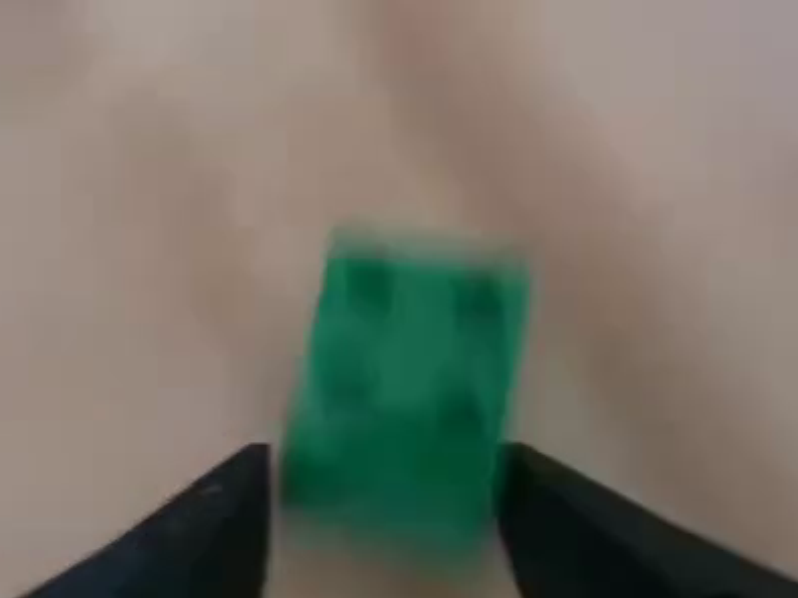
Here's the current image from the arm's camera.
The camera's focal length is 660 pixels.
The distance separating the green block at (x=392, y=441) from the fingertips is 0.015 meters.
